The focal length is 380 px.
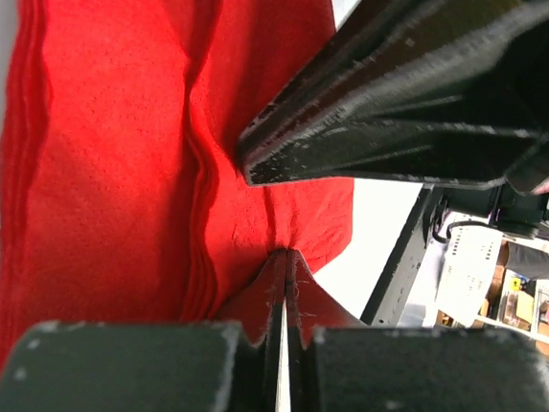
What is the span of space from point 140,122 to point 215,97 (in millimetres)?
24

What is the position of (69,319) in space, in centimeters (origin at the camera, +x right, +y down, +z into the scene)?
(-4.2, 2.3, 7.7)

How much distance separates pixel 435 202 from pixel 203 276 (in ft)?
1.445

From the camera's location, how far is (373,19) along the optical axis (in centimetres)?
8.7

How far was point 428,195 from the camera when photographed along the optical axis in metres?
0.454

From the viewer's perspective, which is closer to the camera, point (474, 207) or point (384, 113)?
point (384, 113)

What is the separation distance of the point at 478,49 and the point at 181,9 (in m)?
0.064

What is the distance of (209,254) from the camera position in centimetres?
9.9

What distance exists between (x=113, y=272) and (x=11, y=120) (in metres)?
0.036

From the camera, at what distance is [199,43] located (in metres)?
0.091

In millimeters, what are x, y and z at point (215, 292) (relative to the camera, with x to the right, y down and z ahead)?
(-16, 24, 102)

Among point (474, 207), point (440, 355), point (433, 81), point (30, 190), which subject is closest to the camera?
point (440, 355)

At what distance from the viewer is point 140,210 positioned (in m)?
0.086

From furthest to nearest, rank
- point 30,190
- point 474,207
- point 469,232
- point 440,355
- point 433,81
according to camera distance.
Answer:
point 469,232 → point 474,207 → point 433,81 → point 30,190 → point 440,355

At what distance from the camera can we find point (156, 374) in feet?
0.104

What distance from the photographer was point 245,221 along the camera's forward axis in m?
0.113

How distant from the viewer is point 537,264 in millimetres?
1394

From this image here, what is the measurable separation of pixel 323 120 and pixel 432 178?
4.4cm

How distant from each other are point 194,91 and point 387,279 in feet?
1.077

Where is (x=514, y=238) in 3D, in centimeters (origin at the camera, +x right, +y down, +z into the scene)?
(31.4, 4.2, 47.5)

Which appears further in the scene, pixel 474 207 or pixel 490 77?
pixel 474 207

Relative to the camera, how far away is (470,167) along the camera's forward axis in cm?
11.3

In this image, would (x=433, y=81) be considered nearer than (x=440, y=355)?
No
